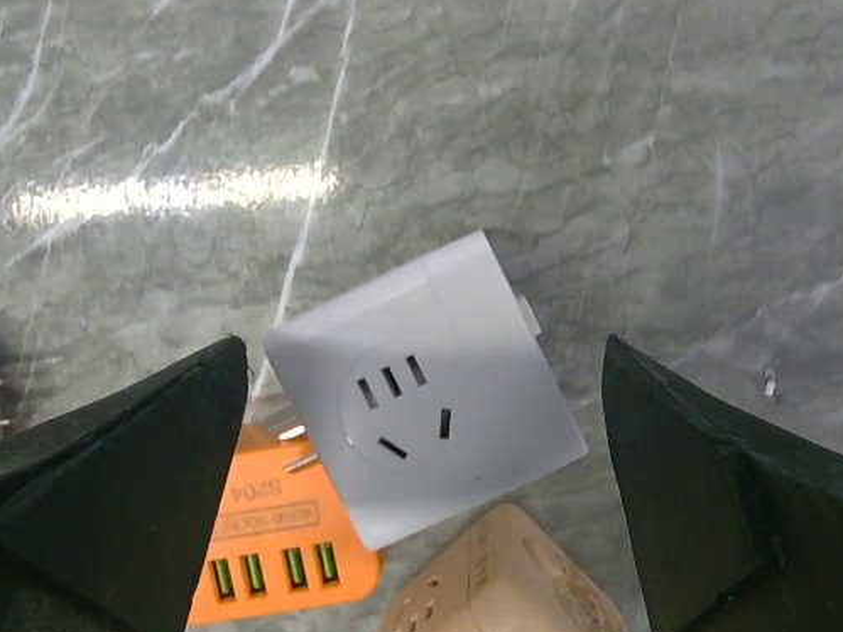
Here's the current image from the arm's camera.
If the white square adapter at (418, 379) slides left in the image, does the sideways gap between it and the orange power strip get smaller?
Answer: Yes.
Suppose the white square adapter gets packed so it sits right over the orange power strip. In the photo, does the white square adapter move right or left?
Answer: Left.
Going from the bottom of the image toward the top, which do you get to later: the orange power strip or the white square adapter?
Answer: The white square adapter.
